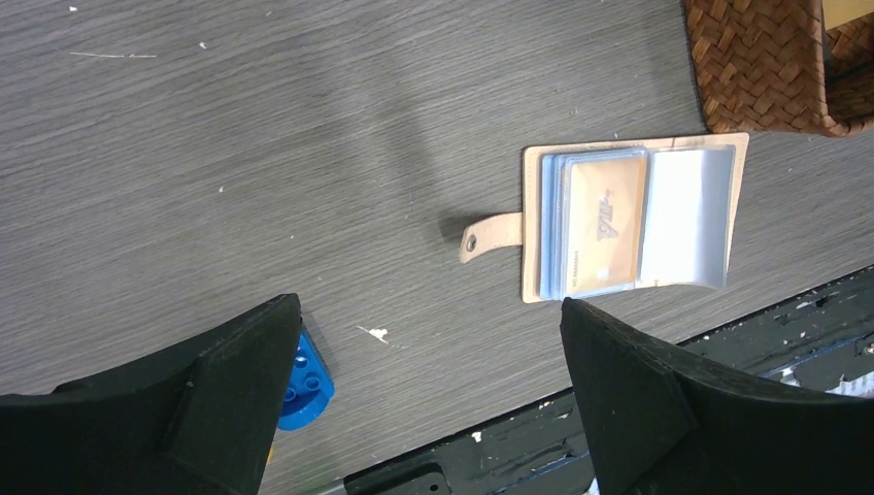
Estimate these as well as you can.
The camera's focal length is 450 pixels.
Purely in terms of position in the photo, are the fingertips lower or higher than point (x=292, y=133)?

Lower

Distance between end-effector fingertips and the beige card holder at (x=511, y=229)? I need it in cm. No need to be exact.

15 cm

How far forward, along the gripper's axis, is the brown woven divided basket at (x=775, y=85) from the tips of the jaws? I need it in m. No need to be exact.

0.13 m

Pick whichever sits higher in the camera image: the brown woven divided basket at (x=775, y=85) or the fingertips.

The brown woven divided basket at (x=775, y=85)

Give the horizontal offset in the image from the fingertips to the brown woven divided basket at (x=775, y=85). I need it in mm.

Right by 182 mm

